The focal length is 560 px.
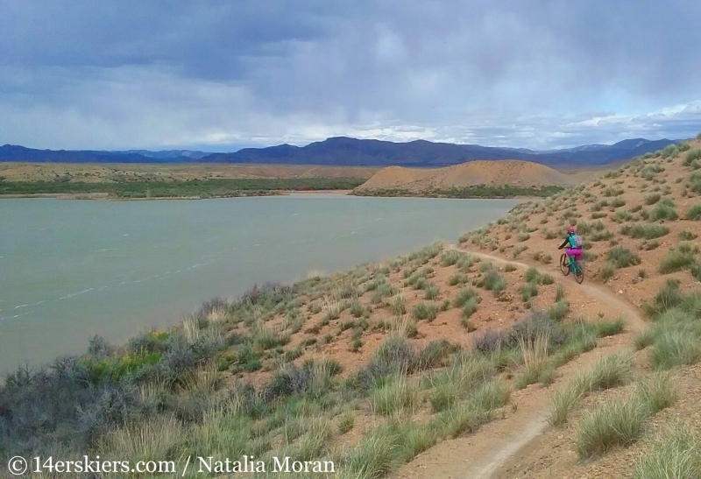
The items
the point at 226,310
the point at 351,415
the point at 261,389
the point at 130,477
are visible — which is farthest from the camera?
the point at 226,310

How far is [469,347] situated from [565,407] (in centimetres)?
431

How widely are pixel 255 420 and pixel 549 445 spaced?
390 cm

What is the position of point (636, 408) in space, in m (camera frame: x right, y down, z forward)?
(1.99, 1.17, 3.86)

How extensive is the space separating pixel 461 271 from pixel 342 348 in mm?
5121

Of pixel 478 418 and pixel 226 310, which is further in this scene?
pixel 226 310

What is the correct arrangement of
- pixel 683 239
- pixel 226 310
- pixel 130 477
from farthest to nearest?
pixel 226 310 > pixel 683 239 > pixel 130 477

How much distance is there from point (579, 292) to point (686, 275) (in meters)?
1.85

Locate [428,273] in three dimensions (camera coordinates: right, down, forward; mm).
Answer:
(2133, 940, 15305)

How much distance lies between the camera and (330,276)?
1952 cm

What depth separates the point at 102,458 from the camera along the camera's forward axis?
562 centimetres

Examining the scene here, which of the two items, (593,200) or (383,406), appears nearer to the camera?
(383,406)

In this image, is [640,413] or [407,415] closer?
[640,413]

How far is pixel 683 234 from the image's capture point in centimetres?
1190

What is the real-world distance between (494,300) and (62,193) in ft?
241

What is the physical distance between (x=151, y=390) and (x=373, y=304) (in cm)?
639

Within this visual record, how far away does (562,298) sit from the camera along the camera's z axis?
10641mm

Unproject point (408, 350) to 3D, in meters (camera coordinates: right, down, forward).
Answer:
(0.92, 1.76, 8.82)

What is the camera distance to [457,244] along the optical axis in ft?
68.7

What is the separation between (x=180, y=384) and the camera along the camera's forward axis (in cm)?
931

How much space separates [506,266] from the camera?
13797mm

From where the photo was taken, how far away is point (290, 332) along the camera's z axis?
12195mm

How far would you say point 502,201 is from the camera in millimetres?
61719
